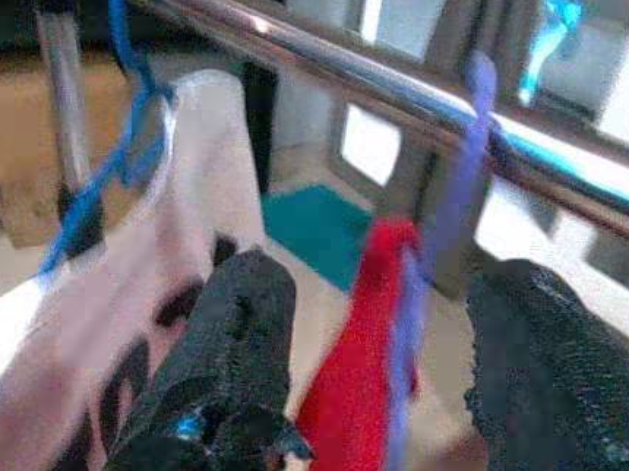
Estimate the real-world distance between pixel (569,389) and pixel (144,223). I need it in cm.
29.4 centimeters

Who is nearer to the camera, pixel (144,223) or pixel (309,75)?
pixel (309,75)

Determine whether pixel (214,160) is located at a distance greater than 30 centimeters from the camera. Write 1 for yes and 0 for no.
1

